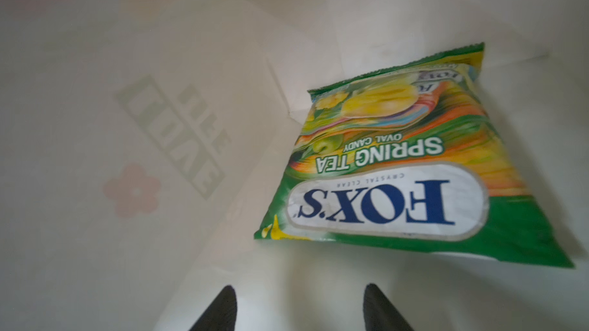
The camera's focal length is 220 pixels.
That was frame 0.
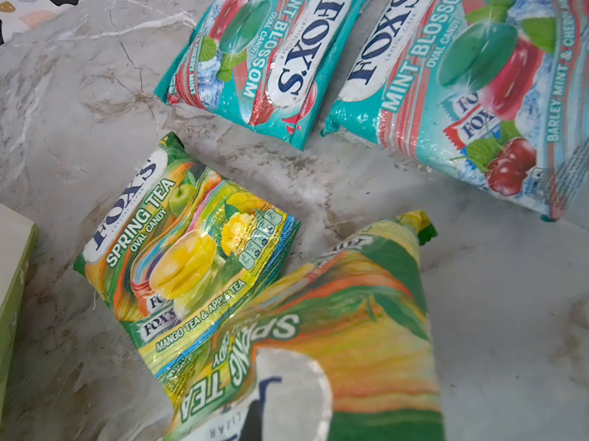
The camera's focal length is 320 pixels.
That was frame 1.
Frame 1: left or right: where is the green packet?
left
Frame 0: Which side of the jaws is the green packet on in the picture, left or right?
right
